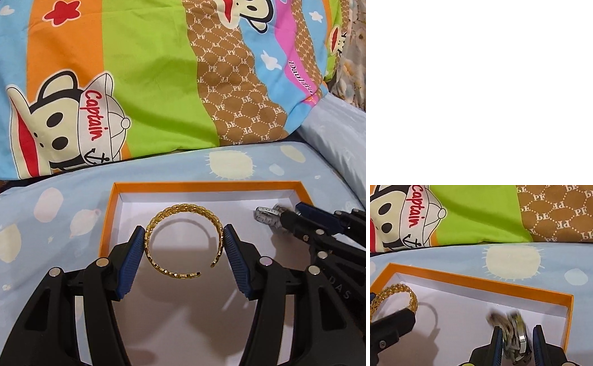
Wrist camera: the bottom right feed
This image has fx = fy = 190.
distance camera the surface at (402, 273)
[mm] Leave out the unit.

212

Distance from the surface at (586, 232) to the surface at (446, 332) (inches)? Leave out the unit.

7.8

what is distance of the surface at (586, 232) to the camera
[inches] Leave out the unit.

8.1

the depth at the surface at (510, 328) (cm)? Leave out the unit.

13.7

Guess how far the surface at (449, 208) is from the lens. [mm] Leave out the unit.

295

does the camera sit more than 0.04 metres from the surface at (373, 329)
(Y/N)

Y.

